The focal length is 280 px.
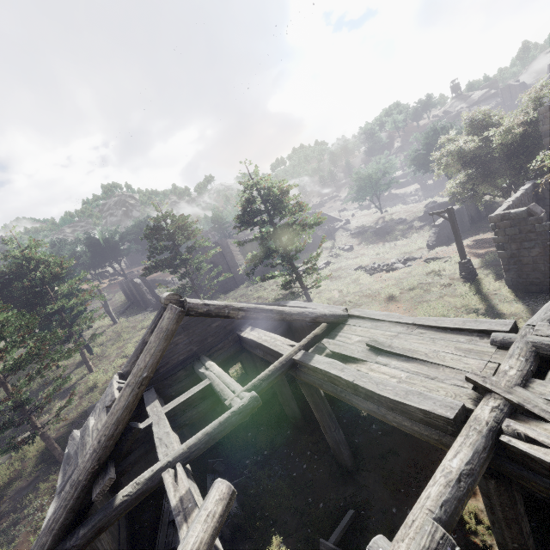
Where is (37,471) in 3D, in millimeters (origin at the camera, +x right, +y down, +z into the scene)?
(-11341, 9372, 13125)

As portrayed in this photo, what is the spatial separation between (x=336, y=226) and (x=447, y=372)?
4652 cm

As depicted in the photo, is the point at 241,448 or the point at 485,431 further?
the point at 241,448

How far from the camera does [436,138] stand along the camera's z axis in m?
42.7

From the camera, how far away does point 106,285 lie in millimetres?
63906

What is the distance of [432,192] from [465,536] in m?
83.3

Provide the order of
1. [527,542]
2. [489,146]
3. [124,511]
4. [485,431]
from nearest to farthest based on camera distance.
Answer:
[485,431] < [527,542] < [124,511] < [489,146]

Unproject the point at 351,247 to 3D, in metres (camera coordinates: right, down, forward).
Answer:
(10.70, -3.93, 38.69)

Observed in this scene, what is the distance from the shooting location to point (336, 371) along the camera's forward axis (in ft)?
21.2

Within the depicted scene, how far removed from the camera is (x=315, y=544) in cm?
750

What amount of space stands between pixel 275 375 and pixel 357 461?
458cm

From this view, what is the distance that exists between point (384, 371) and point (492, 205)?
41.8 metres

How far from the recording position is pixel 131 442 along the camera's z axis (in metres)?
5.91

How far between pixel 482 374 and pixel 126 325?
1327 inches

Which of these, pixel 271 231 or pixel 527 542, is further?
pixel 271 231

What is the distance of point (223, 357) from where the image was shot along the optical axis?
11.5 m

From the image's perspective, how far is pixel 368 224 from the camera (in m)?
47.4

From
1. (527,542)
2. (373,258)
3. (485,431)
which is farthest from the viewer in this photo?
(373,258)

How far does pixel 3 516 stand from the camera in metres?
11.2

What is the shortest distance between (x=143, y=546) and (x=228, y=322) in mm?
7568

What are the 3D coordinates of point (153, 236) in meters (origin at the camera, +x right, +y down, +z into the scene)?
(-10.17, -3.20, 23.00)

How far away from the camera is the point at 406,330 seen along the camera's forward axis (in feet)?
23.2

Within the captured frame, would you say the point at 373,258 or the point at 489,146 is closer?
the point at 489,146
